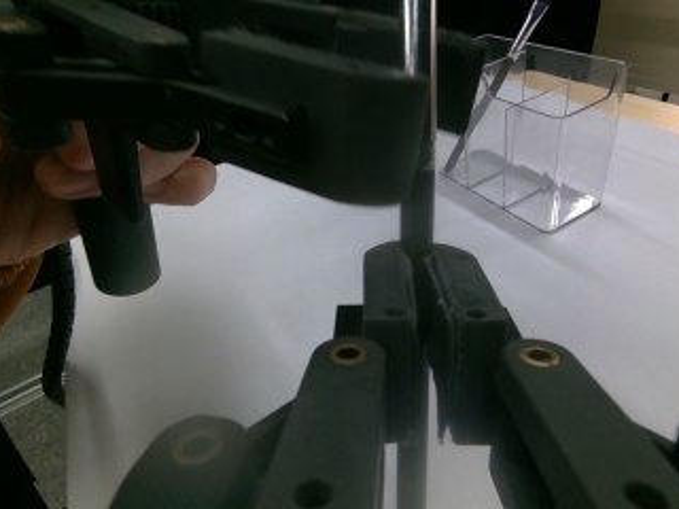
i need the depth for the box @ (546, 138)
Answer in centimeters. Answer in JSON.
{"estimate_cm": 26.9}
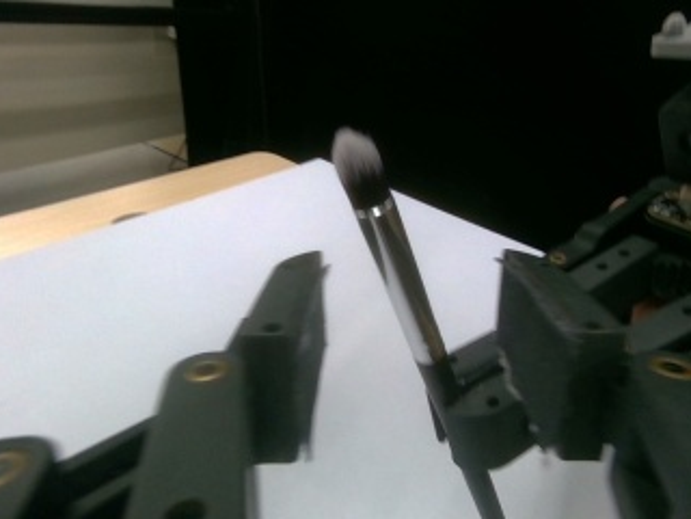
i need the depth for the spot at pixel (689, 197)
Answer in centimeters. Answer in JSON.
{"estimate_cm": 14.9}
